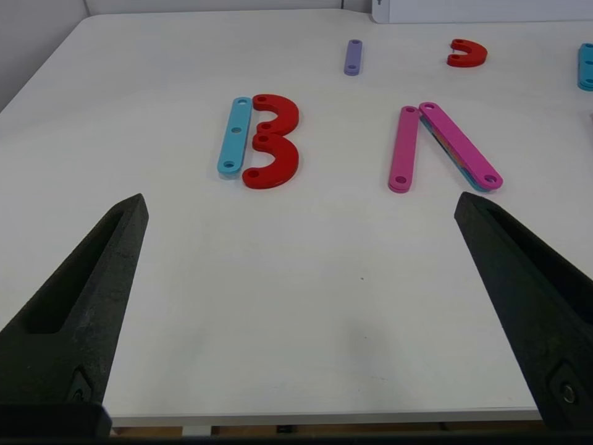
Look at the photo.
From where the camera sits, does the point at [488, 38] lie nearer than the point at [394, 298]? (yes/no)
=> no
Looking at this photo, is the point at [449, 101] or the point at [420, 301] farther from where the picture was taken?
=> the point at [449, 101]
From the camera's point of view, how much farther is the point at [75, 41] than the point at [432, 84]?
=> about 8.6 centimetres
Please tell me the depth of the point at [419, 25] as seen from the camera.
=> about 55.5 centimetres
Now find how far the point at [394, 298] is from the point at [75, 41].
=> about 54.5 centimetres
